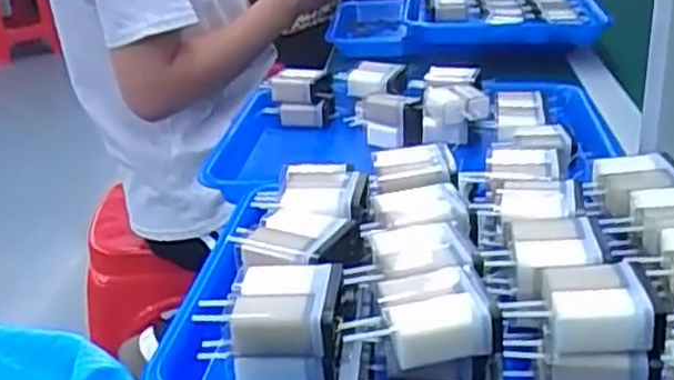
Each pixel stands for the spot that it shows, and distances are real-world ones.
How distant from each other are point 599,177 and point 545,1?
64.2 centimetres

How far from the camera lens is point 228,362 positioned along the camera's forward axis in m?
0.38

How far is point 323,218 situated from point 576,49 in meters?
0.65

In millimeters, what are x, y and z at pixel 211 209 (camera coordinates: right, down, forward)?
(-163, 25, 1047)

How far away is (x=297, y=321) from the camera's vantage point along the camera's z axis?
0.35 meters

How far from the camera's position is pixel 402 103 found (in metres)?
0.70

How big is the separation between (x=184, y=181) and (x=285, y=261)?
0.66 metres

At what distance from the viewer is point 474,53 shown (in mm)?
980

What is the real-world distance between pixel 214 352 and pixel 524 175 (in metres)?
0.21

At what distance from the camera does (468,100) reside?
695 millimetres

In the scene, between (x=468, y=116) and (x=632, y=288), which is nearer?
(x=632, y=288)

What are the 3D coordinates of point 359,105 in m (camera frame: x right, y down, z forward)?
(0.021, -0.082, 0.762)

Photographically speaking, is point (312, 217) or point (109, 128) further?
point (109, 128)

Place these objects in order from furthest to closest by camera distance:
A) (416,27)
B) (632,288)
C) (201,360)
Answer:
(416,27) → (201,360) → (632,288)

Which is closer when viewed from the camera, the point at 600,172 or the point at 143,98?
the point at 600,172

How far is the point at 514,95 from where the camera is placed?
2.488 feet

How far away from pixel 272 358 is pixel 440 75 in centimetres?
47.9

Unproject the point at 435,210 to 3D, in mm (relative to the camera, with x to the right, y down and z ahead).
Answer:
(55, 11, 438)

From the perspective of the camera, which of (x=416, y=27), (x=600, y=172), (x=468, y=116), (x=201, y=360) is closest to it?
(x=201, y=360)

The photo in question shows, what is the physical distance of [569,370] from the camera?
35.0cm

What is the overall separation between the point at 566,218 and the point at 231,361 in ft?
0.62

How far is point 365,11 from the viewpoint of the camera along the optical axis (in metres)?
1.26

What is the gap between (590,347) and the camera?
34.4 centimetres
